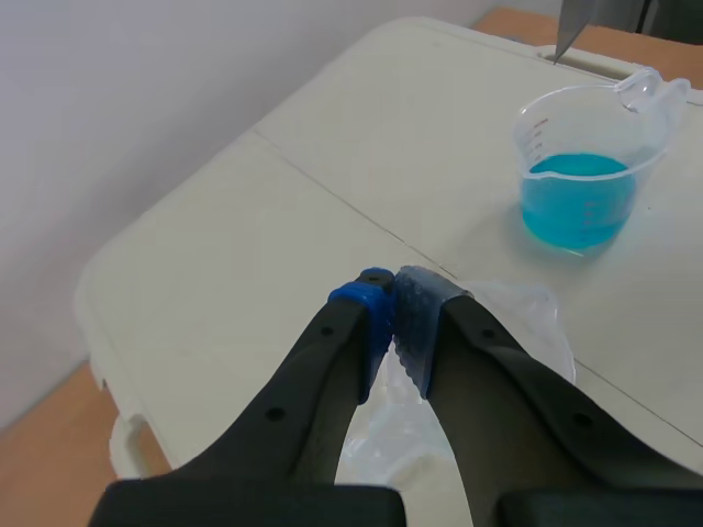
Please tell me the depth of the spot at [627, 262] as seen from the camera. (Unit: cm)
31.1 centimeters.
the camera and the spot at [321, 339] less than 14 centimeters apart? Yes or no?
Yes.
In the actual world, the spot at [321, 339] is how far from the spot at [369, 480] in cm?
24.6 centimeters.
